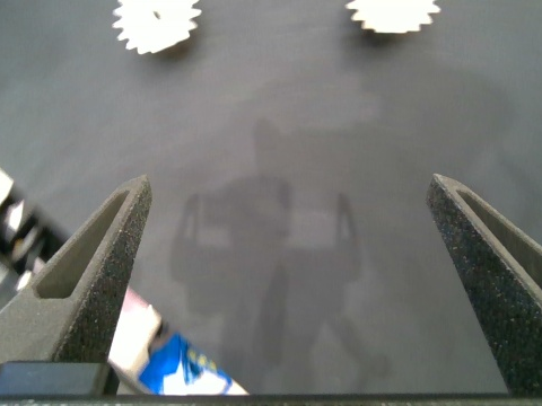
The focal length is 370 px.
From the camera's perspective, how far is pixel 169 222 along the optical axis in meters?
0.249

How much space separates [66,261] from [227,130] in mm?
173

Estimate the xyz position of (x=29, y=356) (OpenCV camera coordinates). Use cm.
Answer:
(-4.3, 2.7, 6.2)

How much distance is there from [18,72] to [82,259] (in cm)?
22.0

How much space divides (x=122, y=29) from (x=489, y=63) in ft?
0.802

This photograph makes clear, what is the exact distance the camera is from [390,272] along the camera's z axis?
257 millimetres

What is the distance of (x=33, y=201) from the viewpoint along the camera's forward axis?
246 mm

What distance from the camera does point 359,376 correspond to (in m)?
0.262

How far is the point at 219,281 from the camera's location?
25.4cm

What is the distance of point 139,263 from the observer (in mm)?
251

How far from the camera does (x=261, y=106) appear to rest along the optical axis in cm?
24.5

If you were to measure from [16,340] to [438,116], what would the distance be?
0.841ft

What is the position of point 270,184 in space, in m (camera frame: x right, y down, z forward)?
(-0.001, -0.013, 0.249)

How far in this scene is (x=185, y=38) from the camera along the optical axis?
23.9 centimetres

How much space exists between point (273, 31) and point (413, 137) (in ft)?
0.384

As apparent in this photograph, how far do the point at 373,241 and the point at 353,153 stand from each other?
6.2cm

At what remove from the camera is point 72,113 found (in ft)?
0.794

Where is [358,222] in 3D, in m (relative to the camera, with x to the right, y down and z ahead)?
(0.059, 0.014, 0.253)
